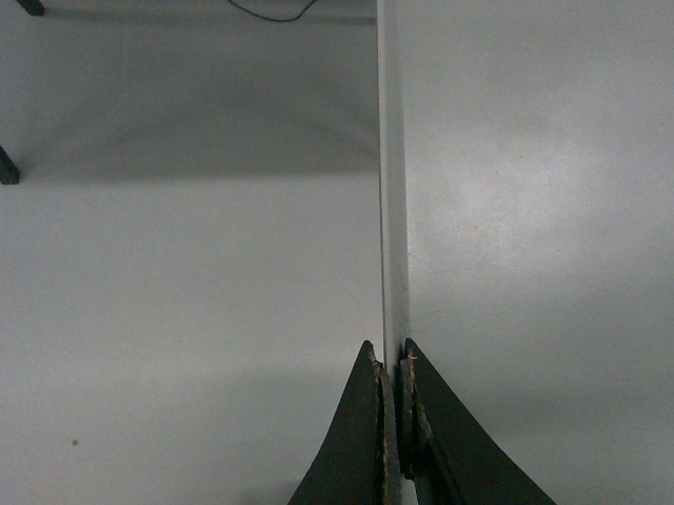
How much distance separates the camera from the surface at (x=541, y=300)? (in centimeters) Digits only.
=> 11.4
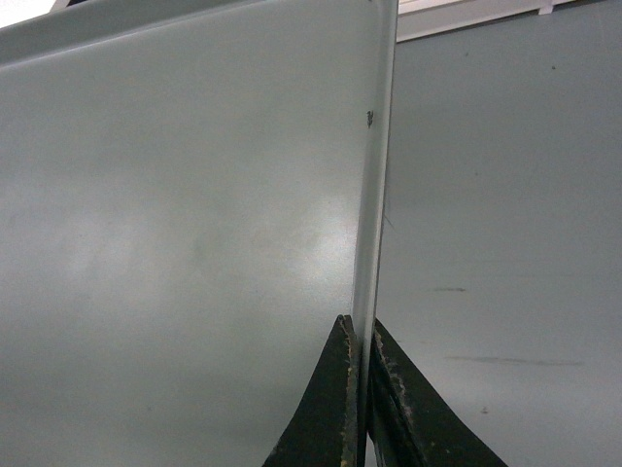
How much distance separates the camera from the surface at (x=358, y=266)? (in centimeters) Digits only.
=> 10.6
